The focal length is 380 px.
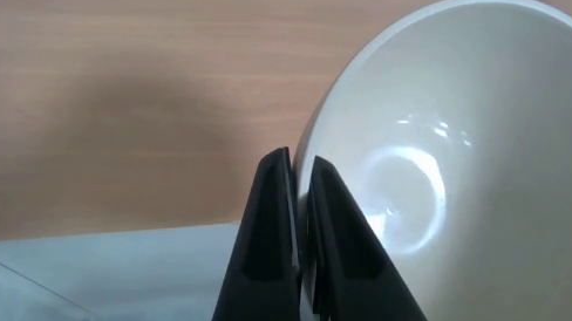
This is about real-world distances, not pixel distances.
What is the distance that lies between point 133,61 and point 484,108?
12.63 inches

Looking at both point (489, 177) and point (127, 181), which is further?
point (127, 181)

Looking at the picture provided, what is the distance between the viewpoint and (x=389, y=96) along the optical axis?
0.157m

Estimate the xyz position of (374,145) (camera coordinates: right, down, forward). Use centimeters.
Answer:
(3.8, -0.6, 16.7)

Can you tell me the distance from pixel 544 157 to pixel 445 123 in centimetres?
4.3

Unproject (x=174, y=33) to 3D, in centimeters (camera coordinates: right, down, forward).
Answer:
(-11.6, -13.1, 39.9)

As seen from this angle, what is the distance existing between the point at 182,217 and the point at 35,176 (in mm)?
126

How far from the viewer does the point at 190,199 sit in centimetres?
33.0

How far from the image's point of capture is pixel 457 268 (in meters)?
0.178

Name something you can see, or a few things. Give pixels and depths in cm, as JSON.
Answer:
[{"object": "bowl", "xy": [481, 166], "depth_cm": 17.8}]

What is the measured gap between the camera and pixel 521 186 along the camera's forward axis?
0.573 ft

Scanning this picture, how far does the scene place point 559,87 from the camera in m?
0.152

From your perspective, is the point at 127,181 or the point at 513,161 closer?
the point at 513,161

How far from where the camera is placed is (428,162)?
0.585ft

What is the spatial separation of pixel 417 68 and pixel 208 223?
227 millimetres

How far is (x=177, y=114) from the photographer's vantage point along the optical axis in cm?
36.2

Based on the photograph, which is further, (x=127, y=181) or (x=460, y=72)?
(x=127, y=181)

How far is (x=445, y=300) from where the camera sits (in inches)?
6.76
